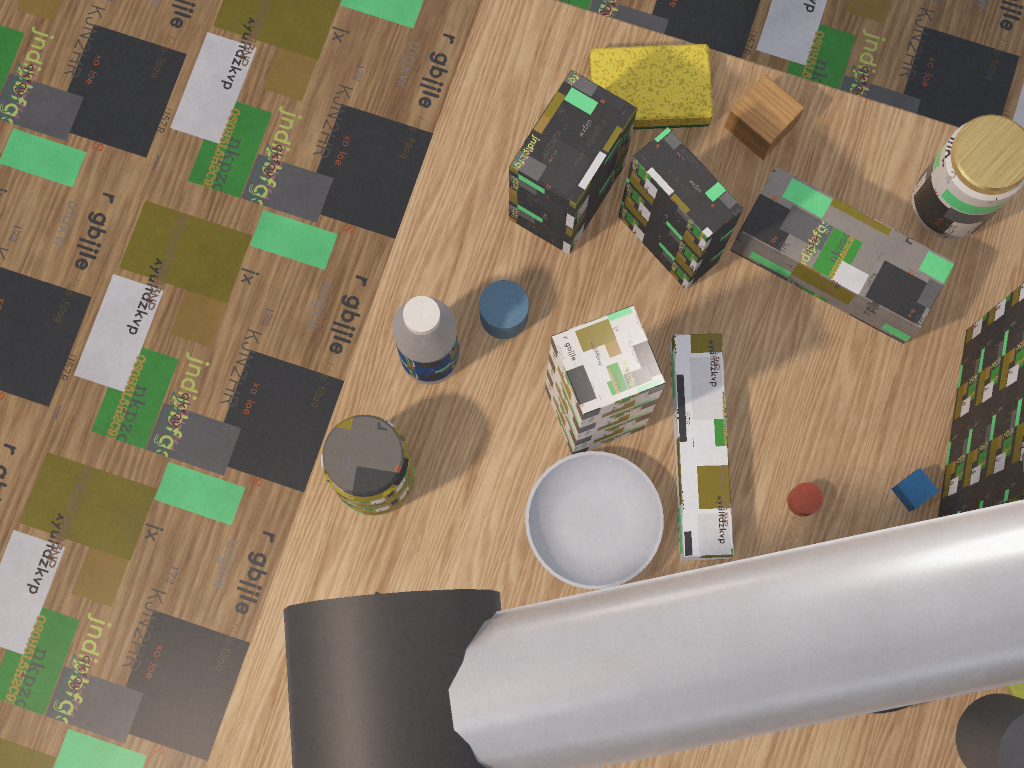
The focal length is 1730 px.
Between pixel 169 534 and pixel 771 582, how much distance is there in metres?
1.611

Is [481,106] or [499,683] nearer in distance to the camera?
[499,683]

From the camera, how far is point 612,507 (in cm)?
153.9

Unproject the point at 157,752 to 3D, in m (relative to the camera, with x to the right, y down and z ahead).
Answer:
(-0.460, 0.478, 2.242)

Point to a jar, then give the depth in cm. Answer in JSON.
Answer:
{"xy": [971, 177], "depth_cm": 144.9}

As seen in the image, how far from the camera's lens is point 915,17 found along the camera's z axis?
7.994 ft

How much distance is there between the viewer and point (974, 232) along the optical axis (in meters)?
1.580

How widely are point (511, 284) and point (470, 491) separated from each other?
18.9 cm

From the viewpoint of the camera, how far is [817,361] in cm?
156.9

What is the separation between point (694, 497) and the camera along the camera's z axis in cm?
150.7

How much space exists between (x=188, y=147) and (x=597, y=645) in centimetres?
173.2

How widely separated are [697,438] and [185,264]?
1.065 metres

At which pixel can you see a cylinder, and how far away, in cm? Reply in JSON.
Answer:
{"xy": [805, 499], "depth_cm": 152.3}

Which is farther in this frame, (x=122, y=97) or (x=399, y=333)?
(x=122, y=97)

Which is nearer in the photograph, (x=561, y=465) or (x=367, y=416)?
(x=367, y=416)

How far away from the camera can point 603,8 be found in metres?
2.437

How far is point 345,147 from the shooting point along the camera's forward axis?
2397mm

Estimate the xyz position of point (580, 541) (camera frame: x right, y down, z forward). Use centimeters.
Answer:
(6.1, 14.0, 153.4)

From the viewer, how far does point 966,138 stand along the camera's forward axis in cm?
145.5
